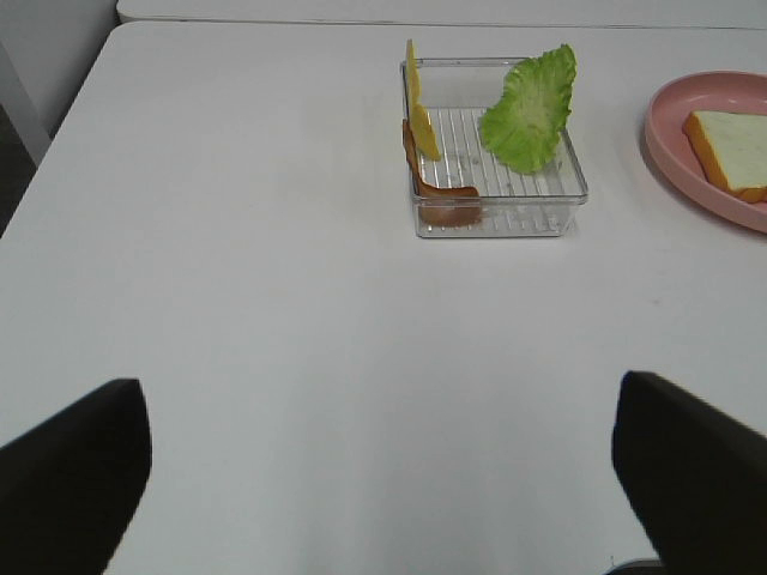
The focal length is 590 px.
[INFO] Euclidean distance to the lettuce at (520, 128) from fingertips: 44 cm.
